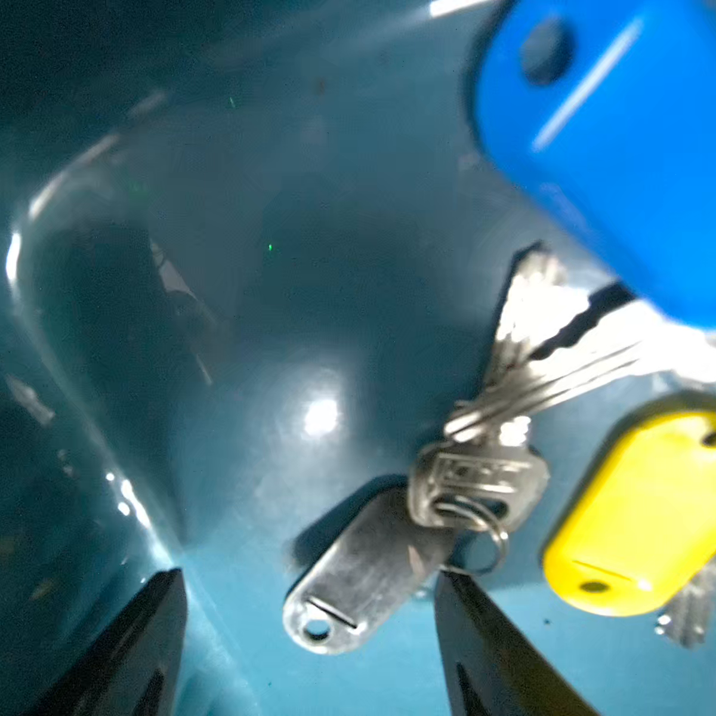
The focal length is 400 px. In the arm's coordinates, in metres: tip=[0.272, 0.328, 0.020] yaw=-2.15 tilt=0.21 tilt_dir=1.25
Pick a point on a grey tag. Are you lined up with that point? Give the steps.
Grey tag: at (355, 577)
Going straight down, the gripper lands at: (326, 579)
Gap right in the image ≈ 0.007 m
Gap up in the image ≈ 0.002 m
Image right, in the arm's axes = (cos(yaw), sin(yaw)) = (cos(-2.15), sin(-2.15)) = (-0.547, -0.837)
Image up, in the arm's axes = (-sin(yaw), cos(yaw)) = (0.837, -0.547)
Move = gap right · image right + gap up · image up = 0.007 · (-0.547, -0.837) + 0.002 · (0.837, -0.547) = (-0.002, -0.007) m
New position = tip + move = (0.272, 0.328) + (-0.002, -0.007) = (0.270, 0.321) m
Distance to move = √((-0.002)² + (-0.007)²) = 0.007 m
Lined up (within 0.02 m)? 0.007 < 0.02, so yes
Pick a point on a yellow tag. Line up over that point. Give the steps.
Yellow tag: at (653, 514)
Going straight down, the gripper lands at: (326, 579)
Gap right in the image ≈ 0.061 m
Gap up in the image ≈ 0.031 m
Image right, in the arm's axes = (cos(yaw), sin(yaw)) = (cos(-2.15), sin(-2.15)) = (-0.547, -0.837)
Image up, in the arm's axes = (-sin(yaw), cos(yaw)) = (0.837, -0.547)
Move = gap right · image right + gap up · image up = 0.061 · (-0.547, -0.837) + 0.031 · (0.837, -0.547) = (-0.007, -0.068) m
New position = tip + move = (0.272, 0.328) + (-0.007, -0.068) = (0.265, 0.260) m
Distance to move = √((-0.007)² + (-0.068)²) = 0.068 m
Already lined up (within 0.02 m)? 0.068 ≥ 0.02, so no
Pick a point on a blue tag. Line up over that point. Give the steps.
Blue tag: at (665, 156)
Going straight down, the gripper lands at: (326, 579)
Gap right in the image ≈ 0.041 m
Gap up in the image ≈ 0.087 m
Image right, in the arm's axes = (cos(yaw), sin(yaw)) = (cos(-2.15), sin(-2.15)) = (-0.547, -0.837)
Image up, in the arm's axes = (-sin(yaw), cos(yaw)) = (0.837, -0.547)
Move = gap right · image right + gap up · image up = 0.041 · (-0.547, -0.837) + 0.087 · (0.837, -0.547) = (0.050, -0.082) m
New position = tip + move = (0.272, 0.328) + (0.050, -0.082) = (0.322, 0.246) m
Distance to move = √(0.050² + (-0.082)²) = 0.096 m
Already lined up (within 0.02 m)? 0.096 ≥ 0.02, so no
